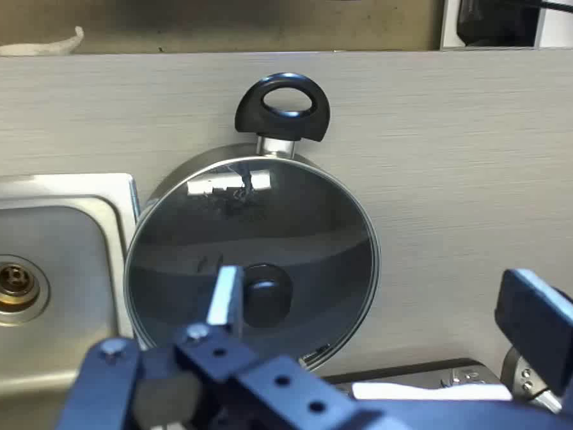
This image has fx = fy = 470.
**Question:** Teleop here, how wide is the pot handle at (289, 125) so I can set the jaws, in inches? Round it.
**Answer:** ~2 in

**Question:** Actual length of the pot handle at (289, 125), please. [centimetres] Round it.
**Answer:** ~8 cm

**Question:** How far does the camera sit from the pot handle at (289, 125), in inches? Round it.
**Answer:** ~16 in

